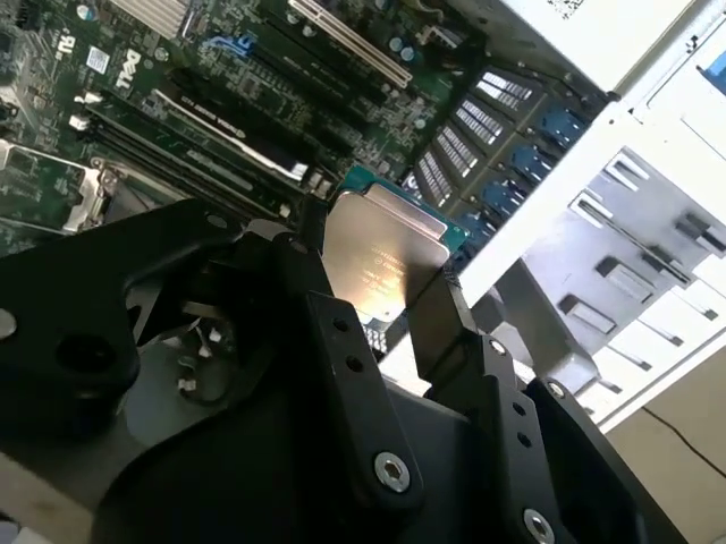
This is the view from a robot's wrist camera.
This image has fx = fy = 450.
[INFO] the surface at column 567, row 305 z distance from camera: 41.0 cm
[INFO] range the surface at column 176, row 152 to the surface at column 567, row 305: 35.3 cm
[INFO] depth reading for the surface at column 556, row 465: 9.9 cm
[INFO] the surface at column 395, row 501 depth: 5.8 cm
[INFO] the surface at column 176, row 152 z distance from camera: 31.4 cm
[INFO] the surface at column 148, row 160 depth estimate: 32.1 cm
